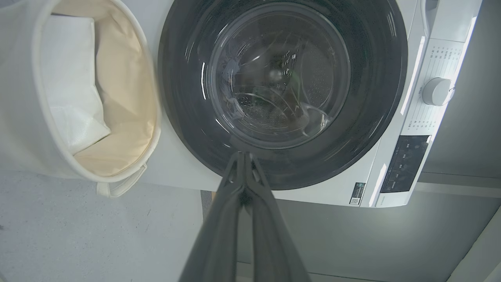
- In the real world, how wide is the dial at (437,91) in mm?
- Best guess: 55mm.
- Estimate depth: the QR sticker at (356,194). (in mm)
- I'd say 498mm.
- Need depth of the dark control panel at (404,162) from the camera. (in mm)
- I'd say 450mm.
